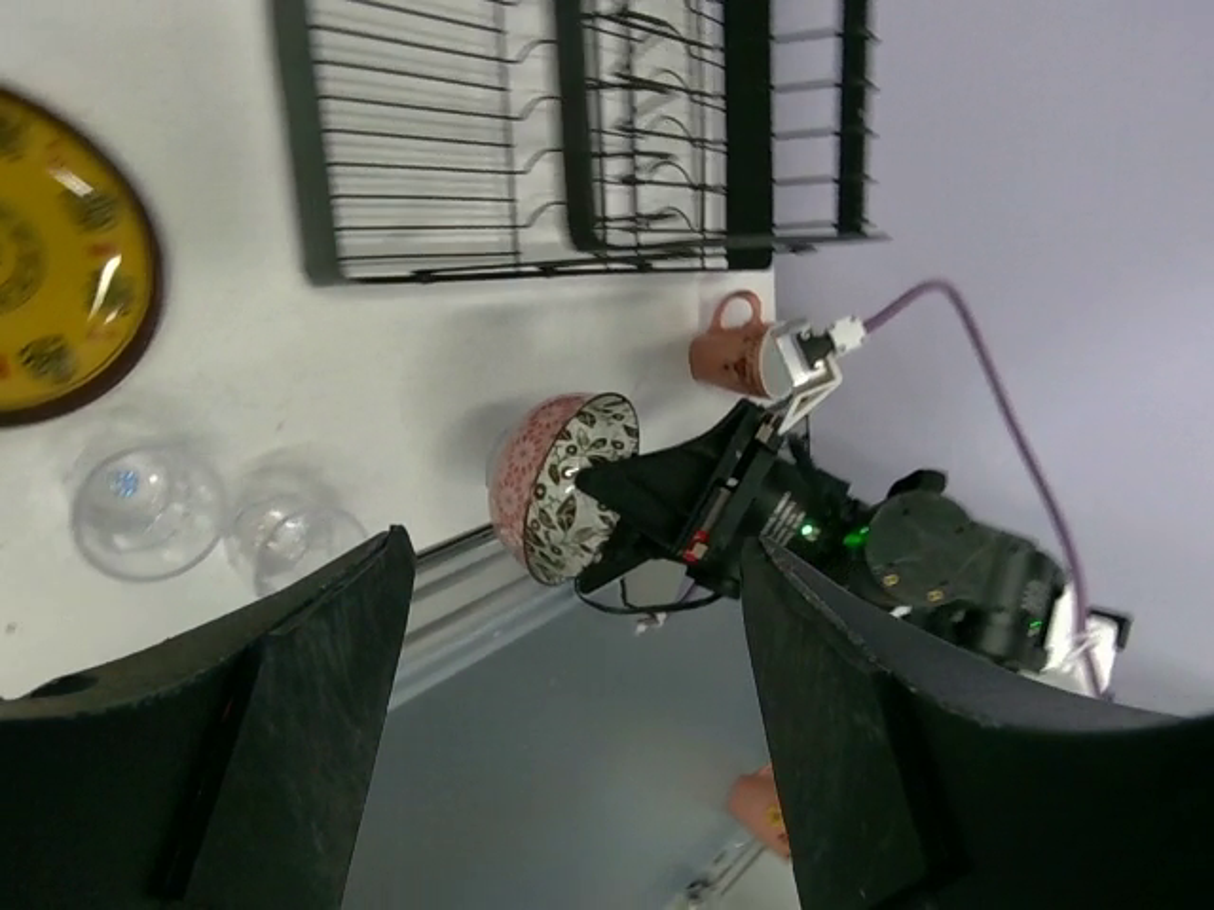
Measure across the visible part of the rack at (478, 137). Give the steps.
Physical size ≈ 30.7 cm
Edge pixels: (291, 141), (865, 141)
Size in pixels = 865 − 291 = 574 px
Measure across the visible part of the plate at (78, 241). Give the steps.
Physical size ≈ 12.6 cm
Edge pixels: (80, 135), (80, 404)
Size in pixels = 404 − 135 = 269 px
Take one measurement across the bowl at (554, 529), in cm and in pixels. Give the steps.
Physical size ≈ 10.5 cm
Edge pixels: (530, 574), (581, 393)
Size in pixels = √((581 − 530)² + (574 − 393)²) = 188 px
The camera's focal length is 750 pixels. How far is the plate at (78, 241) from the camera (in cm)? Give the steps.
Distance = focal length × physical size ÷ size in pixels = 750 × 12.6 ÷ 269 = 35.1 cm
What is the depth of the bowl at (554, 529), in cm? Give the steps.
Distance = focal length × physical size ÷ size in pixels = 750 × 10.5 ÷ 188 = 41.9 cm
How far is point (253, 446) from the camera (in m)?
0.432
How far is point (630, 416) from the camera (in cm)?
44.8
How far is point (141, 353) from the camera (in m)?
0.372
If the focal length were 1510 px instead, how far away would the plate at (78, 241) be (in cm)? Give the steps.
Distance = focal length × physical size ÷ size in pixels = 1510 × 12.6 ÷ 269 = 70.7 cm
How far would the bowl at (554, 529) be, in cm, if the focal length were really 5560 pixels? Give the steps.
Distance = focal length × physical size ÷ size in pixels = 5560 × 10.5 ÷ 188 = 310.5 cm
